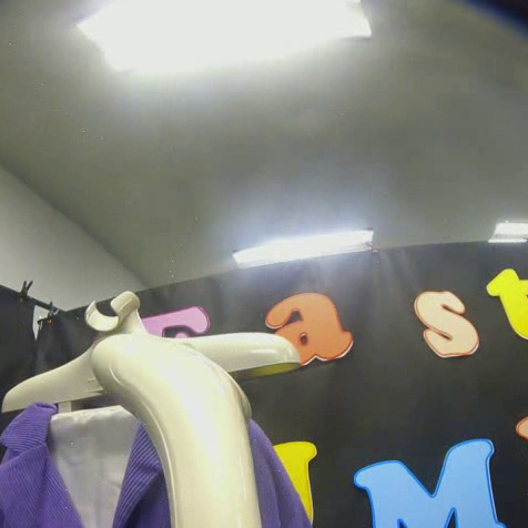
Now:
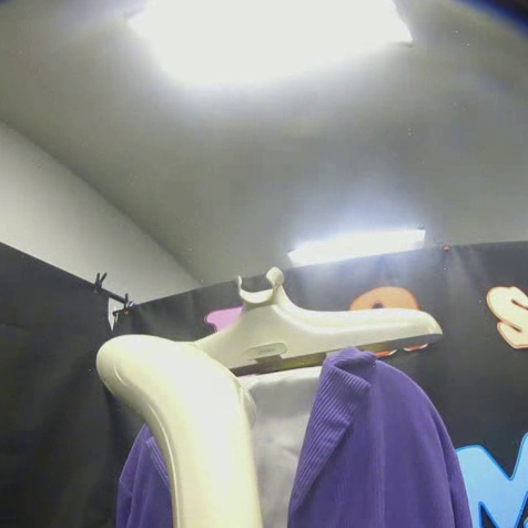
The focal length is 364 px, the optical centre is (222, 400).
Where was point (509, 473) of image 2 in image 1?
[431, 489]
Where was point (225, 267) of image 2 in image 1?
[160, 270]
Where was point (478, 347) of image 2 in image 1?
[400, 357]
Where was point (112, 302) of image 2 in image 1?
[38, 310]
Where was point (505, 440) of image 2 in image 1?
[426, 455]
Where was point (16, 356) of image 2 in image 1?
out of view
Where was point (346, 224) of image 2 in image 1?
[290, 226]
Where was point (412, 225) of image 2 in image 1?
[353, 227]
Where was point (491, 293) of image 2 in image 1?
[420, 298]
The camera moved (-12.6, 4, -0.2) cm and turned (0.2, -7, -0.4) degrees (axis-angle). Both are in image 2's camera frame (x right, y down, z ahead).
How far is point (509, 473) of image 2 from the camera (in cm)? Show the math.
Same point in image 1: (431, 489)
Lens distortion: too large to triangulate
Estimated depth ≈ 66.3 cm
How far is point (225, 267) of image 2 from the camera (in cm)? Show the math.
Same point in image 1: (160, 270)
Lens distortion: too large to triangulate
Estimated depth ≈ 307.2 cm
